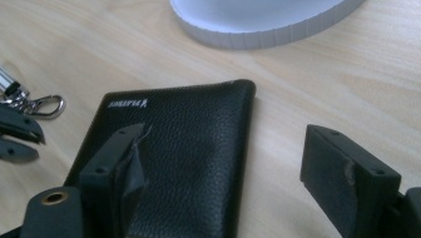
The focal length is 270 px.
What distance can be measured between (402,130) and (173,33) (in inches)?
7.06

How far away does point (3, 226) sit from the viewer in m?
0.184

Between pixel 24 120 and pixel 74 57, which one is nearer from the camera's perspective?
pixel 24 120

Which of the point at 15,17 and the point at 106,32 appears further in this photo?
the point at 15,17

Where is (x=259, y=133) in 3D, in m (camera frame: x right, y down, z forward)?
(0.029, 0.009, 0.164)

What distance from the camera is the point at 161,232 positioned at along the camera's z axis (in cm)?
13.6

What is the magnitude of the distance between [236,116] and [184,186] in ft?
0.161

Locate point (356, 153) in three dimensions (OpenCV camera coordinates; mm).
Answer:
(41, 10, 77)

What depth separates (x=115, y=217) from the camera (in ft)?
0.225

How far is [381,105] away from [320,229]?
76 mm

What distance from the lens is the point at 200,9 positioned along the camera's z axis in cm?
21.9

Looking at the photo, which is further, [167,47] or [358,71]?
[167,47]

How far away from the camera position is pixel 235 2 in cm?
21.2

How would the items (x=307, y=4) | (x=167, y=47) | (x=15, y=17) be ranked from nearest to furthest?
(x=307, y=4) < (x=167, y=47) < (x=15, y=17)

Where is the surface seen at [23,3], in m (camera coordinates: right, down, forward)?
(-0.256, -0.159, 0.363)

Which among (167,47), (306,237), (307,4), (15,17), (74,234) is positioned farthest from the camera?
(15,17)

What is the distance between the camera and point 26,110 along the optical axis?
23.4 centimetres

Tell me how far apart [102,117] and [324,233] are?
0.157 metres

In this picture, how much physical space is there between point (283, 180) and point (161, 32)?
0.550 ft

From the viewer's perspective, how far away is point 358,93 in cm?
16.0

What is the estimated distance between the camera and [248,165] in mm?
156

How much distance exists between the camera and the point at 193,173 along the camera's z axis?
0.147 meters

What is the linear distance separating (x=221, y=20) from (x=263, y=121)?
8.8 cm
